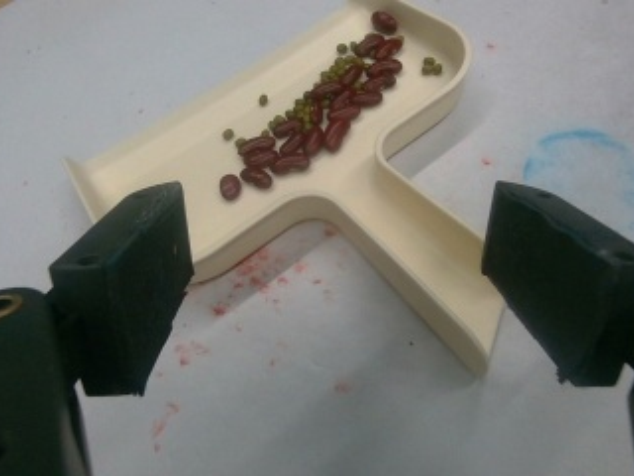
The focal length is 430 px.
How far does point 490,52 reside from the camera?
20.4 cm

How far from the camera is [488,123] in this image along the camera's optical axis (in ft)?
0.597

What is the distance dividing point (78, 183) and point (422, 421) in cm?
16.7

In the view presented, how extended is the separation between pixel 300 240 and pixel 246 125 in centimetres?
7.1

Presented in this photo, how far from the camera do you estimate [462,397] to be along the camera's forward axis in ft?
0.424

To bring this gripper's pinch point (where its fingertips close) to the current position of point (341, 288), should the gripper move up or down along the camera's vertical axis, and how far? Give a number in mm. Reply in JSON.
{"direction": "down", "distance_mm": 23}

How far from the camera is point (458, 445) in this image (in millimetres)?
123

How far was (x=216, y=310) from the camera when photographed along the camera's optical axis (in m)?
0.159

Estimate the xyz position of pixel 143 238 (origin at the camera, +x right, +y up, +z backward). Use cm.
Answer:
(-3.4, 0.0, -8.3)

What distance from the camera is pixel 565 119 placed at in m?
0.176

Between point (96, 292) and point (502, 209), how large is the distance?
86mm

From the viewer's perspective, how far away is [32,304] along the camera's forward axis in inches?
2.74

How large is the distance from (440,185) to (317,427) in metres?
0.100

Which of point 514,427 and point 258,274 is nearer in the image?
point 514,427

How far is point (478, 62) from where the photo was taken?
202 mm

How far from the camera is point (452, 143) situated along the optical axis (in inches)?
7.07

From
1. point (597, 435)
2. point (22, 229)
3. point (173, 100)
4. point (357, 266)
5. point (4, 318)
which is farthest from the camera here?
point (173, 100)

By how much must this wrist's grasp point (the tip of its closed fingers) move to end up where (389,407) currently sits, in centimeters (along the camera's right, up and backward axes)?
(1.8, -5.6, -2.4)

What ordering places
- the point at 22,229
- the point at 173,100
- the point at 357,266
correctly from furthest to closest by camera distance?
the point at 173,100 → the point at 22,229 → the point at 357,266

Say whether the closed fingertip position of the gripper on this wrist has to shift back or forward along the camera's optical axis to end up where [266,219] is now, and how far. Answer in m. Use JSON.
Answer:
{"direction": "forward", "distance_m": 0.051}

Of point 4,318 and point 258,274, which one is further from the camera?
point 258,274

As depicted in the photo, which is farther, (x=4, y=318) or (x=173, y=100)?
(x=173, y=100)

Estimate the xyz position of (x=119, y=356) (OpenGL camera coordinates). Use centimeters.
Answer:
(-3.5, -2.1, -7.5)

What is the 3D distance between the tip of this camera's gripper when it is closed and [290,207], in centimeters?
5.6

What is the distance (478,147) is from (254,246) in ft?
0.326

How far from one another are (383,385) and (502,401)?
35mm

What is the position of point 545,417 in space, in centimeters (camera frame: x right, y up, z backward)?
(6.6, -5.1, -12.3)
